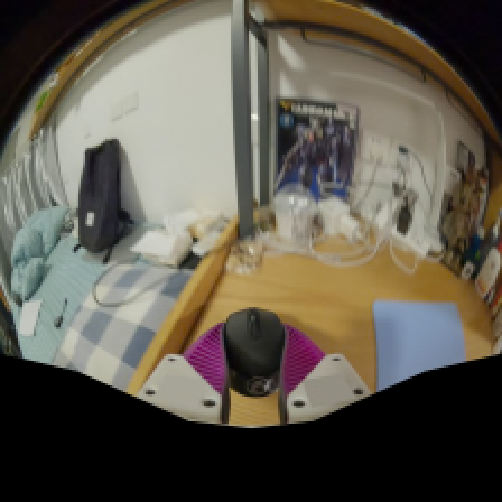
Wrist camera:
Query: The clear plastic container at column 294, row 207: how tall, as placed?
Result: about 10.4 centimetres
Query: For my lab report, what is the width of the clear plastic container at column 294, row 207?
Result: about 7.7 centimetres
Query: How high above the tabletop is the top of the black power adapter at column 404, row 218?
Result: about 10.5 centimetres
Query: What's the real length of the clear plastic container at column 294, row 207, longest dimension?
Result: about 12.2 centimetres
